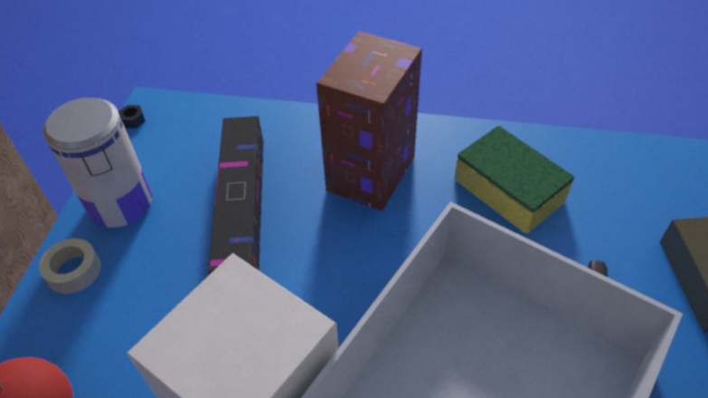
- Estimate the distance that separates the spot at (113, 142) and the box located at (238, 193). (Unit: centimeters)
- 12.2 centimeters
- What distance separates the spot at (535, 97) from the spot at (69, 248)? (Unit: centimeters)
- 180.5 centimeters
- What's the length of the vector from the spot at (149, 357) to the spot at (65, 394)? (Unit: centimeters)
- 9.9 centimeters
